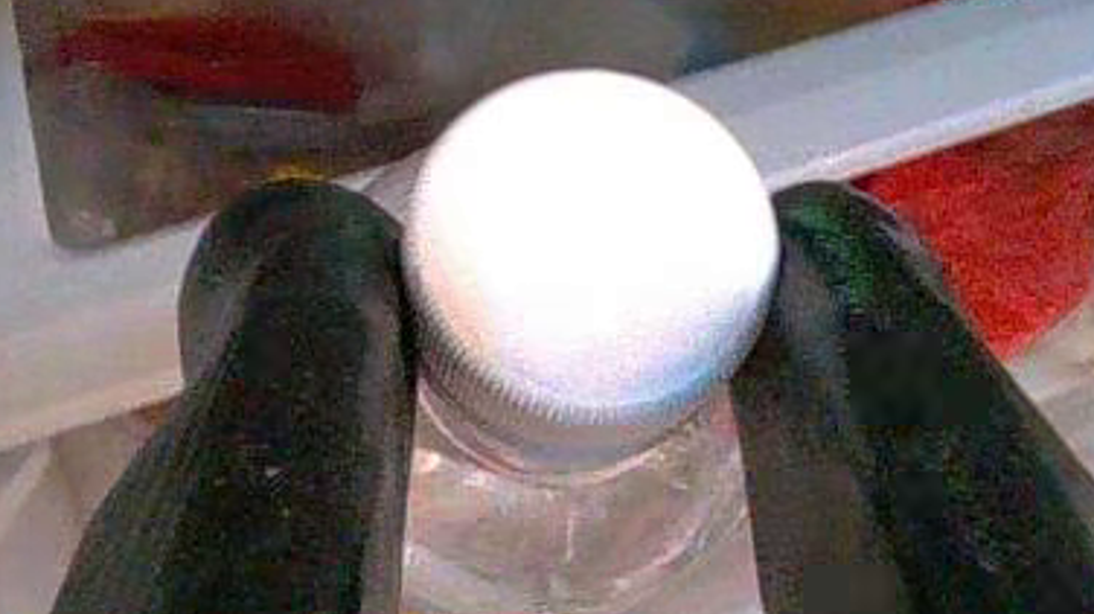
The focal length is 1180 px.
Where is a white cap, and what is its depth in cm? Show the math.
Location: (586, 222)
Edge pixels: (565, 71), (620, 457)
Apparent span = sqrt((620 - 565)**2 + (457 - 71)**2) = 390 px
True span ~ 3.0 cm
Depth = focal length * true span / apparent span = 1180 * 3.0 / 390 = 9.1 cm
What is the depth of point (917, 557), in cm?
6.3
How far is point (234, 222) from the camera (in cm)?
9.2
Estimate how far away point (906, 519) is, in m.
0.064
